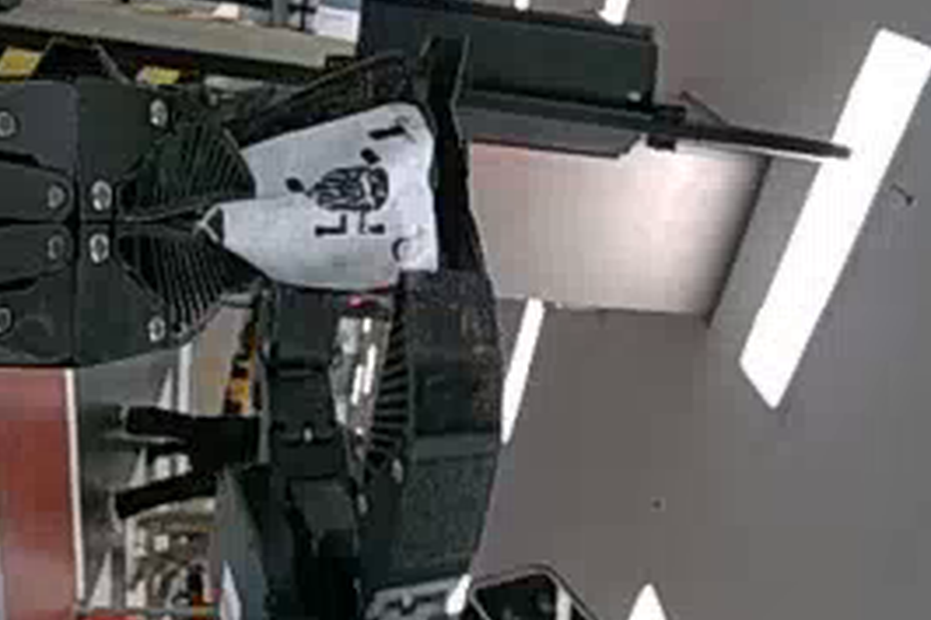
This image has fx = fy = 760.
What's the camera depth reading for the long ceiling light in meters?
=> 2.34 m
